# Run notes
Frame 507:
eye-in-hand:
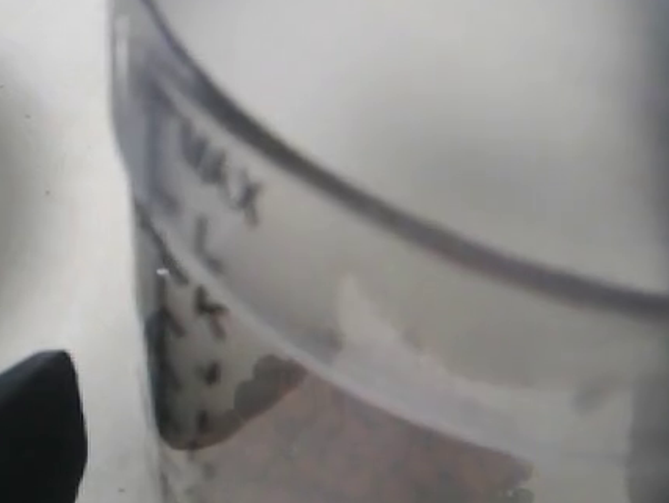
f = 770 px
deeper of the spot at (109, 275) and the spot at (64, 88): spot at (64, 88)
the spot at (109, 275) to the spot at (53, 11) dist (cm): 14
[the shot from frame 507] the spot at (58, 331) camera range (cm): 22
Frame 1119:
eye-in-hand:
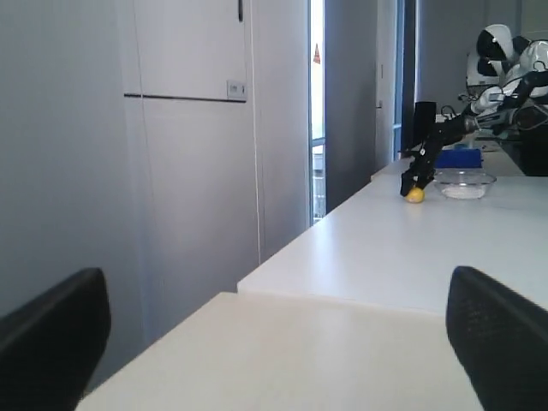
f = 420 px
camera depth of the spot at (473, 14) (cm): 386
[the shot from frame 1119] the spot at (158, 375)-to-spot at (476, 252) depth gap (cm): 39
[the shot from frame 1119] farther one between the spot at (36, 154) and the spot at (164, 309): spot at (164, 309)
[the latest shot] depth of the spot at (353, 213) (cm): 141
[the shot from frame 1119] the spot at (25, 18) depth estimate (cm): 77
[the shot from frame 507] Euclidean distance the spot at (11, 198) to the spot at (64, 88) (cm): 6
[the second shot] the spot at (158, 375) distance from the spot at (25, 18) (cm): 66
